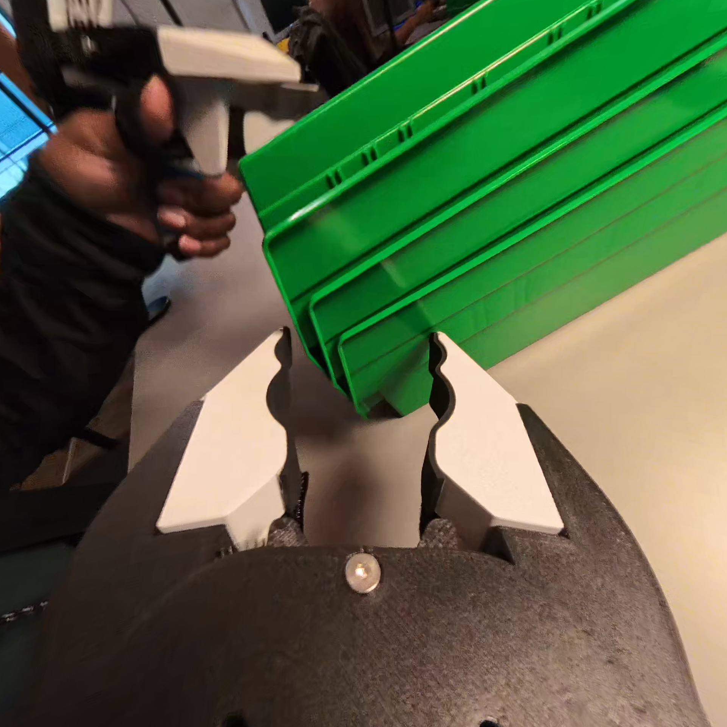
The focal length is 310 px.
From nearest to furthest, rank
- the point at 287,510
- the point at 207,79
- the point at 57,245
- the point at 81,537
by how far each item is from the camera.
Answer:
the point at 287,510 < the point at 207,79 < the point at 57,245 < the point at 81,537

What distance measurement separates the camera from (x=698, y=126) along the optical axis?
0.387ft

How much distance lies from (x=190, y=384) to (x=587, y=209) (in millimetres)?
364

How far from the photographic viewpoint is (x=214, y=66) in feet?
0.460

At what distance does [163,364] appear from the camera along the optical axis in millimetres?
386

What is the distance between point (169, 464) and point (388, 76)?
0.193m

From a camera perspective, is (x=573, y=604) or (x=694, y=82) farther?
(x=694, y=82)

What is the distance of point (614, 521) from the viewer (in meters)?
0.063

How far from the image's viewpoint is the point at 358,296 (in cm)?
11.8

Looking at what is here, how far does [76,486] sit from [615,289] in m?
0.526

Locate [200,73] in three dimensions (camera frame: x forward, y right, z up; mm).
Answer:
(142, -76, 135)

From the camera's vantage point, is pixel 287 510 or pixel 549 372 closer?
pixel 287 510

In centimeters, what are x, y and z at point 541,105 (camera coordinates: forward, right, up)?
(9.7, 5.7, 8.2)

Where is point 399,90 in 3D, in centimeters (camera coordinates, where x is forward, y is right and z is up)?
(15.5, 1.9, 13.9)

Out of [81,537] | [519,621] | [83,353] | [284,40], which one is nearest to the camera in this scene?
[519,621]

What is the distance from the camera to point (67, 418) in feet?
0.984

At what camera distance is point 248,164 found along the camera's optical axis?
0.510ft

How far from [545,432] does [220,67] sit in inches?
7.91

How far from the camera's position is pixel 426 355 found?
0.160 m

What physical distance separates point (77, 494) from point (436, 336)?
40.4 cm

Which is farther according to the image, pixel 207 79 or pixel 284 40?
pixel 284 40

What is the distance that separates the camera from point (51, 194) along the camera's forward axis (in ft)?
0.655

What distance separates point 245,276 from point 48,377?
0.241 metres
